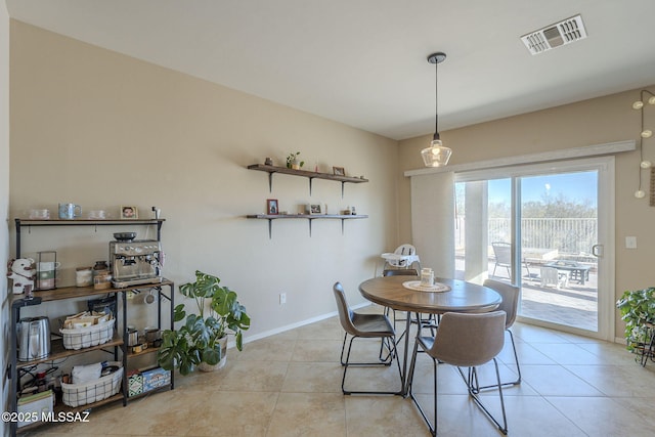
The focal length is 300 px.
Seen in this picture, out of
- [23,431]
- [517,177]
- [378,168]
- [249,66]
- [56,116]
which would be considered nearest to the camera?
[23,431]

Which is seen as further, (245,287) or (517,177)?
(517,177)

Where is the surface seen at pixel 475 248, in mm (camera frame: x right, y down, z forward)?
(2109, 423, 4258)

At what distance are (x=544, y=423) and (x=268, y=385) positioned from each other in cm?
194

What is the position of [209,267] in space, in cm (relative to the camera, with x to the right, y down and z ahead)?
(-116, 48, 293)

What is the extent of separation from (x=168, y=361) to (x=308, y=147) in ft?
8.84

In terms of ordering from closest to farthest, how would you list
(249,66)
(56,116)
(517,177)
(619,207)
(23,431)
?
(23,431) < (56,116) < (249,66) < (619,207) < (517,177)

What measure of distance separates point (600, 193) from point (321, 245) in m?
3.22

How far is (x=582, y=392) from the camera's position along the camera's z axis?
89.4 inches

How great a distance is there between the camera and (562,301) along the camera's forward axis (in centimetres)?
361

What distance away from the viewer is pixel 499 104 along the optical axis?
139 inches

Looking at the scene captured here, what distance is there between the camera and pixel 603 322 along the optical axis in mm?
3275

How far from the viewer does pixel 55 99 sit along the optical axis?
85.4 inches

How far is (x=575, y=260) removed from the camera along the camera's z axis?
3484 millimetres

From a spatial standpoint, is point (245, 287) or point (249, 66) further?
point (245, 287)

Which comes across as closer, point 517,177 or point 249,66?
point 249,66

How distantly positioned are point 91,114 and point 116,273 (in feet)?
4.12

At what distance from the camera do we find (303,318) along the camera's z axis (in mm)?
3730

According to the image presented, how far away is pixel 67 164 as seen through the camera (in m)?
2.21

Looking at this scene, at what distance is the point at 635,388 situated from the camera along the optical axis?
7.59 feet

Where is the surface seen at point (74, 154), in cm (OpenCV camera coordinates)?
(-190, -48, 224)

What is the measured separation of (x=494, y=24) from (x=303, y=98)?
1.93m

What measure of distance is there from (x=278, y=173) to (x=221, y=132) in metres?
0.76
